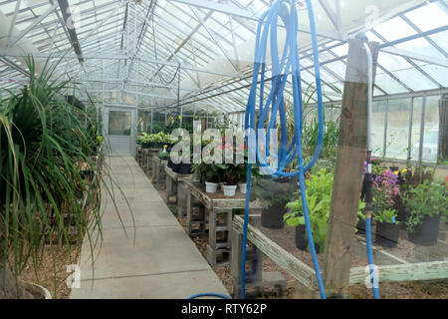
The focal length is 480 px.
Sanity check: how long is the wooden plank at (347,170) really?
143 centimeters
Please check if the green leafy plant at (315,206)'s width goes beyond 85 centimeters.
no
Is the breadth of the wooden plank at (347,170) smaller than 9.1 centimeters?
no
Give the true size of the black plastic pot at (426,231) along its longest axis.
25 centimeters
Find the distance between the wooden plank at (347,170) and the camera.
265 centimeters
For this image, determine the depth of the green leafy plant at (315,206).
307 centimeters
